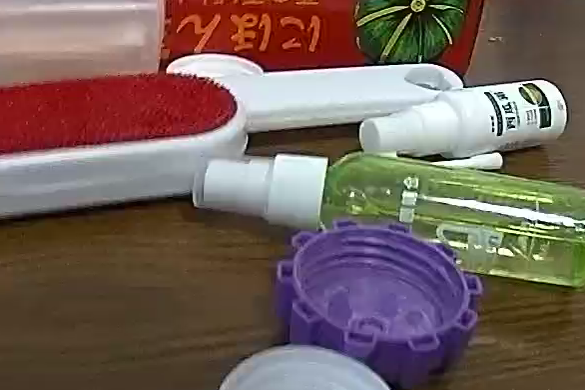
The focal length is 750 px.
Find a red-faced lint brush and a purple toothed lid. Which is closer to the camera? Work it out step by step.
Red-faced lint brush: pixel (58, 144), depth ≈ 22.3 cm
Purple toothed lid: pixel (377, 311), depth ≈ 19.4 cm
Depths: 19.4 < 22.3
Closer: purple toothed lid
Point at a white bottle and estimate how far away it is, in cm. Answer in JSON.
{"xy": [467, 119], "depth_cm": 28.5}
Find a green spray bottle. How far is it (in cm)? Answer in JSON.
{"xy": [457, 219], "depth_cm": 22.0}
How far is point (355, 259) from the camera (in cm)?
20.6
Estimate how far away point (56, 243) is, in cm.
22.6
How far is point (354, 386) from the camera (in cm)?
15.9
